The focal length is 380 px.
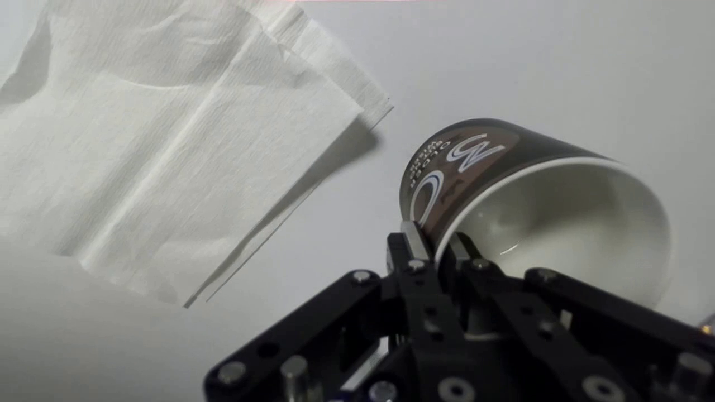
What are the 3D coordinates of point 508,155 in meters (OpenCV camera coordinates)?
(0.061, -0.018, 0.148)

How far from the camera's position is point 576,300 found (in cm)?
10.7

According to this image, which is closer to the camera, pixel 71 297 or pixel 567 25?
pixel 567 25

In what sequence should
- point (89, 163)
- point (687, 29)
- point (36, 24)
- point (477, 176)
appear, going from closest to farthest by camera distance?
point (477, 176), point (36, 24), point (89, 163), point (687, 29)

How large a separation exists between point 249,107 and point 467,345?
19.3 centimetres

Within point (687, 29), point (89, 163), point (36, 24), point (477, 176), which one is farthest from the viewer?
point (687, 29)

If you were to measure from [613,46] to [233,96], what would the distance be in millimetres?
254

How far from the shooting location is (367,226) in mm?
287

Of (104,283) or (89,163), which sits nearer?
(89,163)

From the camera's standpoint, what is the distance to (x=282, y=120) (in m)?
0.234

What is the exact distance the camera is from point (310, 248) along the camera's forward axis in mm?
288

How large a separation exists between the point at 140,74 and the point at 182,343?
8.09 inches

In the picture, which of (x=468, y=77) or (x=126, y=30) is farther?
(x=468, y=77)

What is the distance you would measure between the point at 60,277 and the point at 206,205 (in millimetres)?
119

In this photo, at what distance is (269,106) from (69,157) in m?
0.124

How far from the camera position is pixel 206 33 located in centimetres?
21.0

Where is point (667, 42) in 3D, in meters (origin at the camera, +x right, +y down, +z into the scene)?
(0.218, -0.109, 0.265)

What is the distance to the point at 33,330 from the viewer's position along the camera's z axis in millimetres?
281

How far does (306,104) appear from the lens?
0.746ft

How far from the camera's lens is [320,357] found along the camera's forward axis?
0.319 ft

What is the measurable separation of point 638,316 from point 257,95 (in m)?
0.206

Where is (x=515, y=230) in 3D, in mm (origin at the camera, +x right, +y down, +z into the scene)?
(93, 17, 218)

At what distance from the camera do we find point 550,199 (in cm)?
20.1
